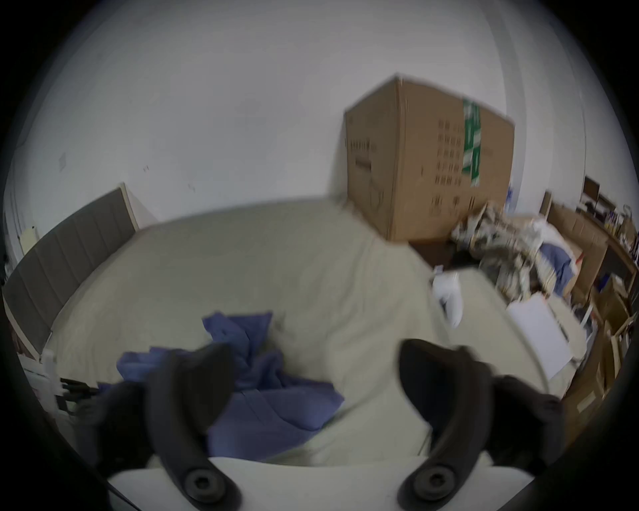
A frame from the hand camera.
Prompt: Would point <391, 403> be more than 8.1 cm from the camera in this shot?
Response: Yes

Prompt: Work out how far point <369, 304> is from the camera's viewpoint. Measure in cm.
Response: About 35.4 cm

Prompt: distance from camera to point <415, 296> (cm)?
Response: About 35.9 cm

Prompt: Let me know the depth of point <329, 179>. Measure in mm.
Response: About 1012 mm

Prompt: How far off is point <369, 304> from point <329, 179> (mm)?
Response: About 843 mm

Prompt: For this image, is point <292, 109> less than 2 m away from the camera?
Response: Yes

